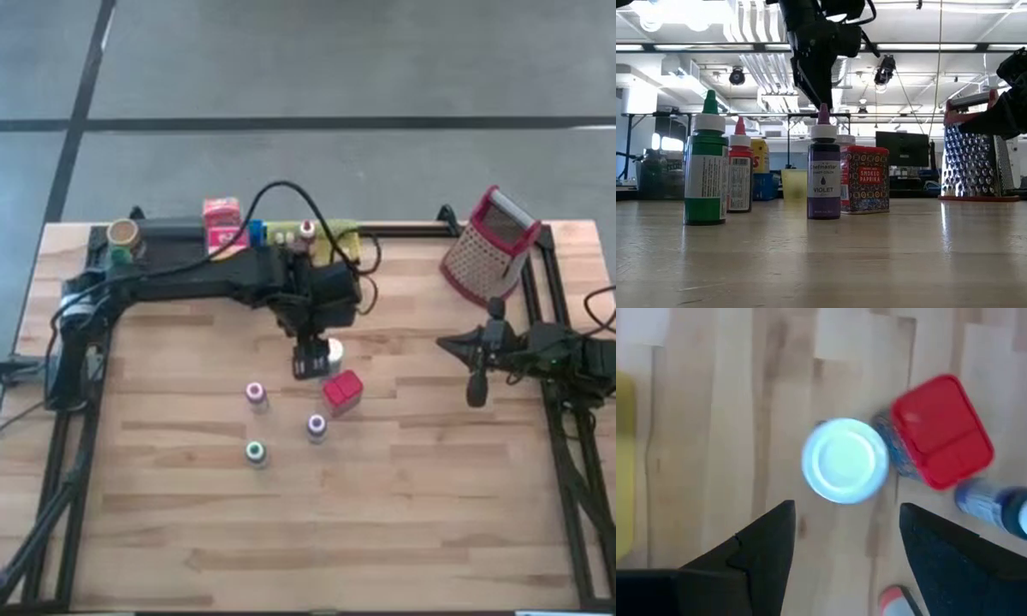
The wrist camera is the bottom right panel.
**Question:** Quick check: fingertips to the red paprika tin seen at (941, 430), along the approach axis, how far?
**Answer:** about 7.1 cm

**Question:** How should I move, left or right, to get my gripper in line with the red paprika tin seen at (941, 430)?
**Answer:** right

